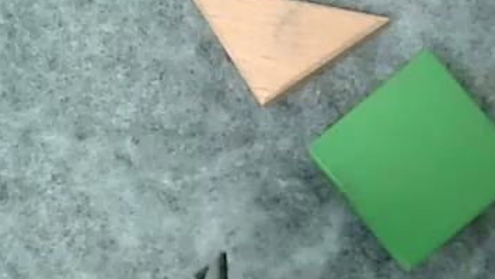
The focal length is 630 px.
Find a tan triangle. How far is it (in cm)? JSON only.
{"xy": [281, 35], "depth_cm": 14.6}
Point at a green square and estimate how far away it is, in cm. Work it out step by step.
Position in the image: (419, 157)
Endpoints: (367, 98), (470, 222)
Apparent size = sqrt((470 - 367)**2 + (222 - 98)**2) = 161 px
Physical size ~ 3.6 cm
Distance = focal length * physical size / apparent size = 630 * 3.6 / 161 = 14.1 cm
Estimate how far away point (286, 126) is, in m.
0.15
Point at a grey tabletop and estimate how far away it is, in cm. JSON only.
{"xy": [18, 177], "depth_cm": 15.9}
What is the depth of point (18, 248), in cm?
16.0
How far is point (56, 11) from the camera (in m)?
0.16
